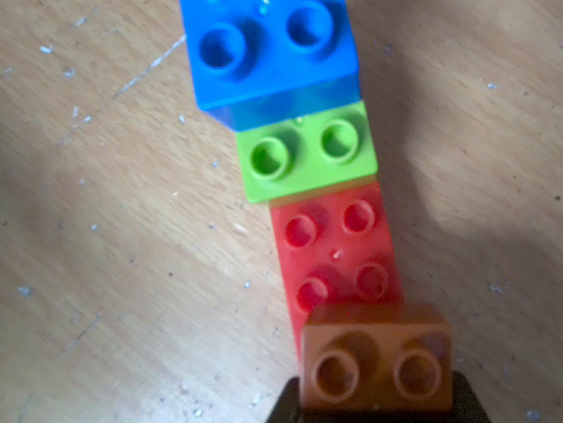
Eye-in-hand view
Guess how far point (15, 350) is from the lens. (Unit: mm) Approx. 148 millimetres
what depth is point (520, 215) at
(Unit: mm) Approx. 115 millimetres
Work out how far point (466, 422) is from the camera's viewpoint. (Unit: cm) Approx. 7.4 centimetres
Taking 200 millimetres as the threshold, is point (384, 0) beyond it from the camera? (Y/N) N
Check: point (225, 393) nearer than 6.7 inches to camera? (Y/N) Y
